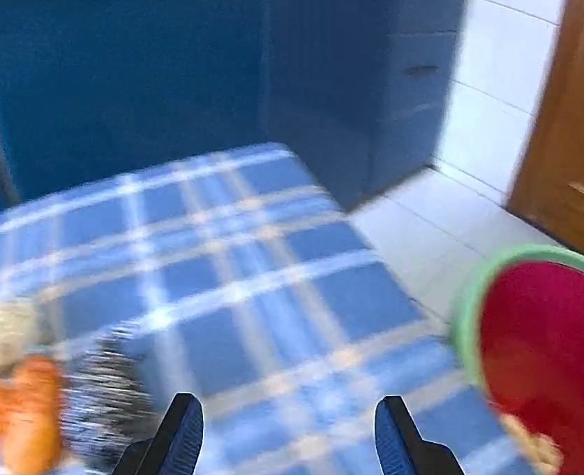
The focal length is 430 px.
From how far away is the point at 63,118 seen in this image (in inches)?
20.68

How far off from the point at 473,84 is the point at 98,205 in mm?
1237

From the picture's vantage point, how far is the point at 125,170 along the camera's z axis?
0.647m

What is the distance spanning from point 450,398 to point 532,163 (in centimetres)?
119.1

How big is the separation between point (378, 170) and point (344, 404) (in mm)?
1069

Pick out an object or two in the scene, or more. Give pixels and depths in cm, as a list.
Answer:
- woven checked cloth (233,263): 27.6 cm

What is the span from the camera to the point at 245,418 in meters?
0.194

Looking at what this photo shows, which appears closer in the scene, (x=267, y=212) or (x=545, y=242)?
(x=267, y=212)

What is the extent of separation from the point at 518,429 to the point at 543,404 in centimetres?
4.1

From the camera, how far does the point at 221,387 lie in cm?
20.7

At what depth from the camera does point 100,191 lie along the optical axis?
0.344 m

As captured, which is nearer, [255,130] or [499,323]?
[499,323]

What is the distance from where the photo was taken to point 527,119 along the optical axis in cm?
113.7

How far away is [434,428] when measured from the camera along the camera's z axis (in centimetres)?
19.1

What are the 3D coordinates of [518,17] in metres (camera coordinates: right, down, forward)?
(0.639, -0.657, 1.002)

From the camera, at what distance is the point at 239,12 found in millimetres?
638

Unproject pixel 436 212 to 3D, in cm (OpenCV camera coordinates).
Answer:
(44.4, -8.6, 127.9)

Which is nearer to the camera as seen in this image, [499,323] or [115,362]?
[115,362]
